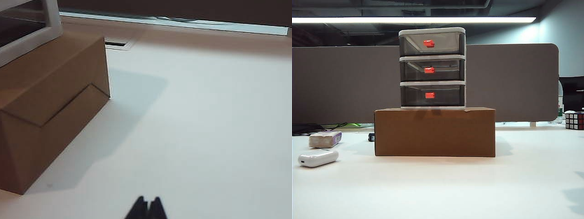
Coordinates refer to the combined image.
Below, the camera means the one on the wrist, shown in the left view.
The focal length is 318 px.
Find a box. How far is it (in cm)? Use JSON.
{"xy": [29, 112], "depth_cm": 27.4}
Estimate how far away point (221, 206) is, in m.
0.284
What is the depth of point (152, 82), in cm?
47.9
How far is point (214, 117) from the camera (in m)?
0.404
